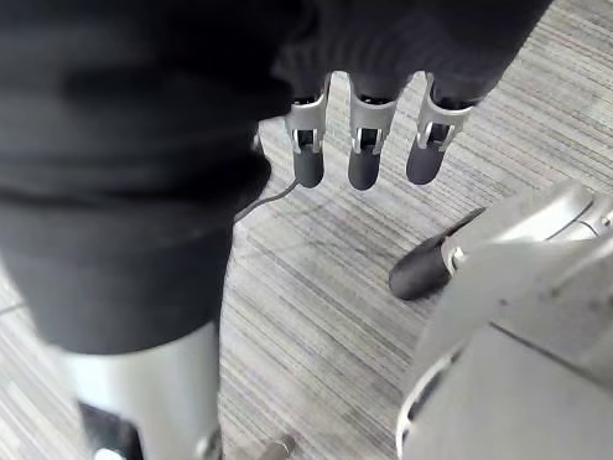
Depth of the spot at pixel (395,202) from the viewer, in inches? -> 23.7 in, roughly.
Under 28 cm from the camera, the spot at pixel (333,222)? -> No.
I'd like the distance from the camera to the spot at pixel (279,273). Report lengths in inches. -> 25.7 in or so.
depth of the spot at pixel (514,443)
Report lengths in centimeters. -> The spot at pixel (514,443) sits about 10.6 cm away.
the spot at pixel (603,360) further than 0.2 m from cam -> No.
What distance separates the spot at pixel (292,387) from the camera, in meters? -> Roughly 0.640 m from the viewpoint.
